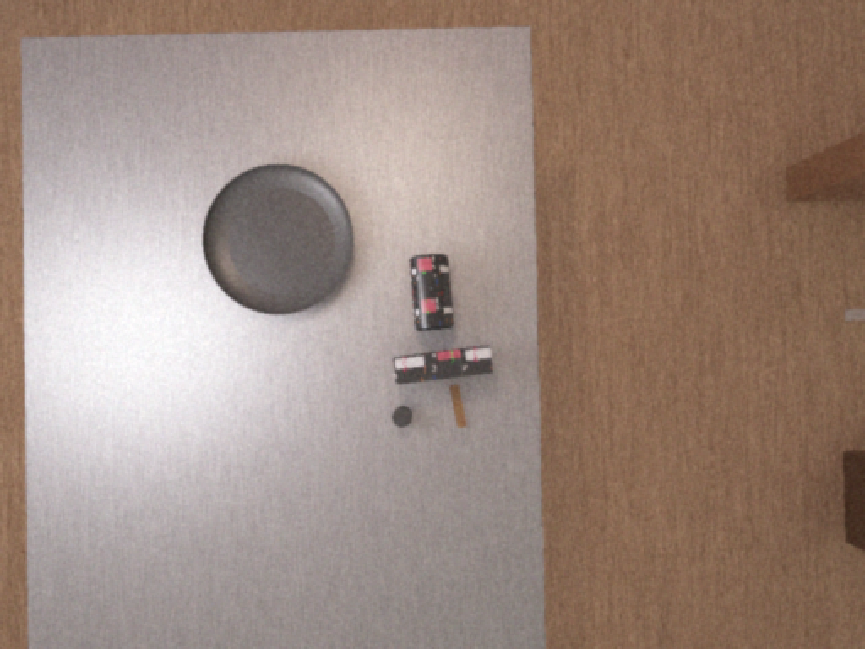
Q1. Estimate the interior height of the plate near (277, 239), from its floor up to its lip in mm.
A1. 24 mm

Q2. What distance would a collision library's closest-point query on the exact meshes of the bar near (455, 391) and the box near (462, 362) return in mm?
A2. 18 mm

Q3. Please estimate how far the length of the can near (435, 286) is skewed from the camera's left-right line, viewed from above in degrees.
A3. 85 deg

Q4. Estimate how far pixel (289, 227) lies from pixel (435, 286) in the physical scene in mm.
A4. 277 mm

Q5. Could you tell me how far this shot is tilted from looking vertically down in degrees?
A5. 1 deg

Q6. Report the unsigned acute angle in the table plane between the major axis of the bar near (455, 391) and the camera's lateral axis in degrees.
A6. 78 deg

